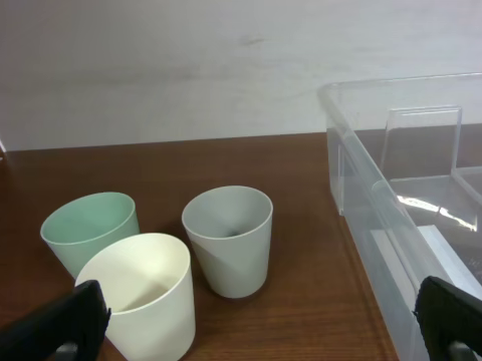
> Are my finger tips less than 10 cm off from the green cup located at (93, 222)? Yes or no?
no
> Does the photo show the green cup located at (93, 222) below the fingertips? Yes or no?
no
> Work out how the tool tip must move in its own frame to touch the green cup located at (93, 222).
17.1 cm to the left, 10.7 cm down, 20.1 cm forward
